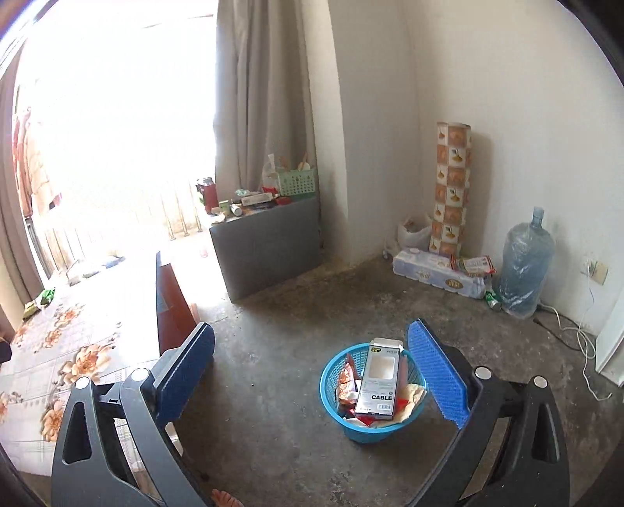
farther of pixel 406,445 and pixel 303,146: Pixel 303,146.
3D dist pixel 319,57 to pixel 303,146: 22 inches.
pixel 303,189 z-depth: 47 inches.
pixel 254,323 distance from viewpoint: 39 inches.
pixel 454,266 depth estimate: 41 inches.
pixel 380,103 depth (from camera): 40 inches.
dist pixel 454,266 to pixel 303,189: 34 inches.
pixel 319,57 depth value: 36 inches.
